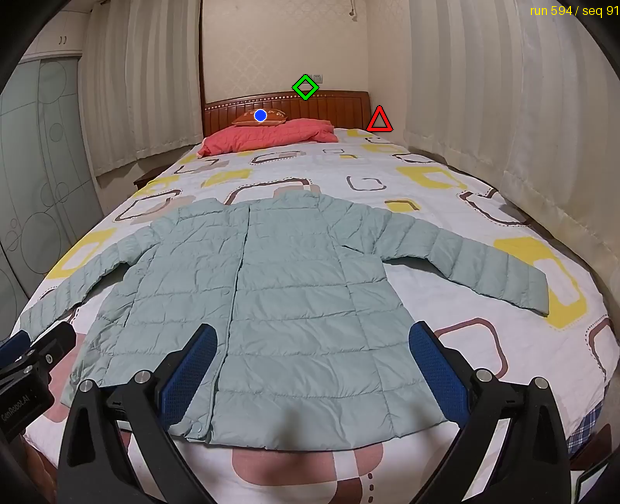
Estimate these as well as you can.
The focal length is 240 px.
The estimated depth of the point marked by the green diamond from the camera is 153.1 cm.
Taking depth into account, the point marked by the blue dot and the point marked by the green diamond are 55.9 cm apart.
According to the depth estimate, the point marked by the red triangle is 149.7 cm from the camera.
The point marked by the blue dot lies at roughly 131.9 cm from the camera.
